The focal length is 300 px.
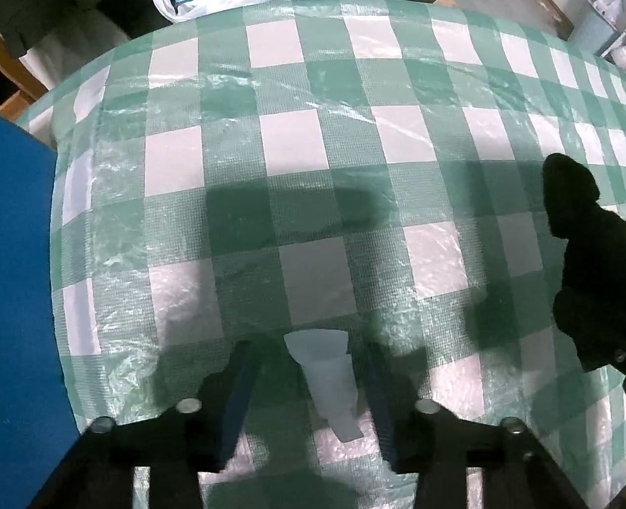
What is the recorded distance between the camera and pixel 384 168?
0.144 meters

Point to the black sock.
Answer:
(573, 199)

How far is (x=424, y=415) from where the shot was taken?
0.235ft

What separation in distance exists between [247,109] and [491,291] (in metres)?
0.158

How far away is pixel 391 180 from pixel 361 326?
7.2 centimetres

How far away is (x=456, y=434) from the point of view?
63mm

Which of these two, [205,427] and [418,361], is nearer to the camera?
[205,427]

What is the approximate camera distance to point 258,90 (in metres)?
0.142

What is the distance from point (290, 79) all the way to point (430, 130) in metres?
0.081

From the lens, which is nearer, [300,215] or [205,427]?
[205,427]

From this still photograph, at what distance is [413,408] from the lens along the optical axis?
3.01 inches

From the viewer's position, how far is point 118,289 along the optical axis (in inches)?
4.56

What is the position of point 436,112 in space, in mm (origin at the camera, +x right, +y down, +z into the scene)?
(71, -82, 149)

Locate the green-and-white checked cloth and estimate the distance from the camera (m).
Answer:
(308, 135), 0.142 m

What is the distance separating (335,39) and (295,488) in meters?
0.242

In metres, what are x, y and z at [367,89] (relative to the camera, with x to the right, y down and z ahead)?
(0.030, -0.091, 0.147)

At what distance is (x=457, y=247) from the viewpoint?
5.55 inches

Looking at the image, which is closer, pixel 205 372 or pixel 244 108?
pixel 205 372

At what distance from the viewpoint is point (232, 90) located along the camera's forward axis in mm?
141
